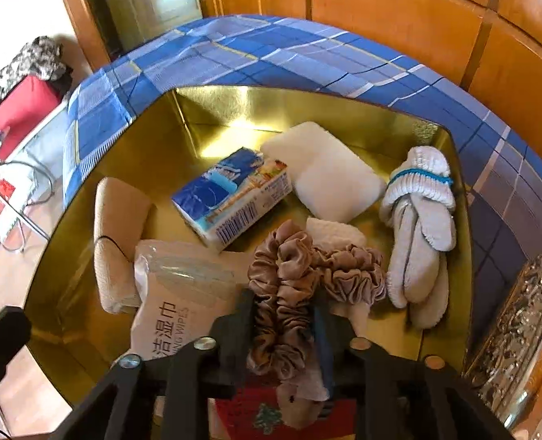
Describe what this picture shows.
A gripper reaches into a gold-coloured container of rolled cloths, scrunchies and small packets, which sits on a blue checked surface.
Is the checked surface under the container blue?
Yes, it is blue.
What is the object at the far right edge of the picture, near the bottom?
An ornate silver-coloured object
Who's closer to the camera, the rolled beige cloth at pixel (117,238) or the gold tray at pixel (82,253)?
The rolled beige cloth
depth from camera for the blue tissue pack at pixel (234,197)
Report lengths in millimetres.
160 millimeters
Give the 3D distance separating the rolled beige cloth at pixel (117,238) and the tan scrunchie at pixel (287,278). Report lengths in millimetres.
117 millimeters
